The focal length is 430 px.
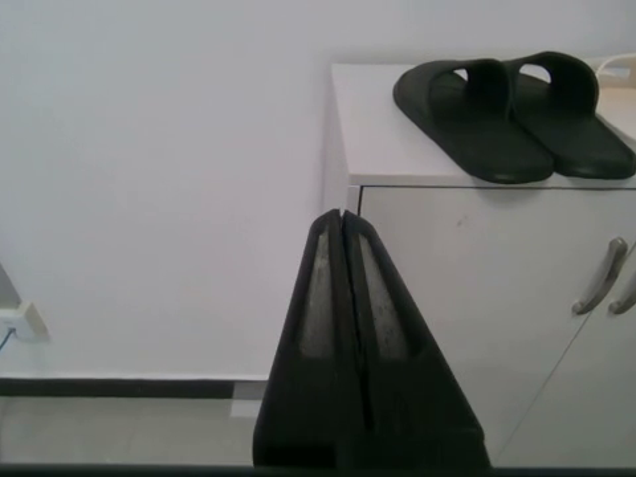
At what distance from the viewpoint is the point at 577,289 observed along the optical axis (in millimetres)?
387

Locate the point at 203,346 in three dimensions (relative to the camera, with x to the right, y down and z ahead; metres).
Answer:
(-0.219, 0.205, 0.812)

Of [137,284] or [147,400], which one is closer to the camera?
[137,284]

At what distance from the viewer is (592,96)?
0.357 metres

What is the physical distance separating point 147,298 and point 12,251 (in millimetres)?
215

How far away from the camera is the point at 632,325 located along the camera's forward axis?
0.426 m

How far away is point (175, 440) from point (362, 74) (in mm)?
761

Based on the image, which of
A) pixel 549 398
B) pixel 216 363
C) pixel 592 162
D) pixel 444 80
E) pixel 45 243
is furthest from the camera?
pixel 216 363

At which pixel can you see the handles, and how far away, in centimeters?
(607,277), 36.5 centimeters

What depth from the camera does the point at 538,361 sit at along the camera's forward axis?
0.453 m

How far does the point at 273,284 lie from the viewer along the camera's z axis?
2.356 feet

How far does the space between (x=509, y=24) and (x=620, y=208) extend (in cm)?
29.3

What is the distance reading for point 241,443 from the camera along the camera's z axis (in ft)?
2.755

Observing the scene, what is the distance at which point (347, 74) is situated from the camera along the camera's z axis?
1.538ft

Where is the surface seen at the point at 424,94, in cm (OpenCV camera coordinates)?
(8.4, -11.4, 34.5)

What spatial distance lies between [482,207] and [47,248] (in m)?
0.633

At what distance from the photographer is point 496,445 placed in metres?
0.571

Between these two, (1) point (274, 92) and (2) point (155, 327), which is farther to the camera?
(2) point (155, 327)
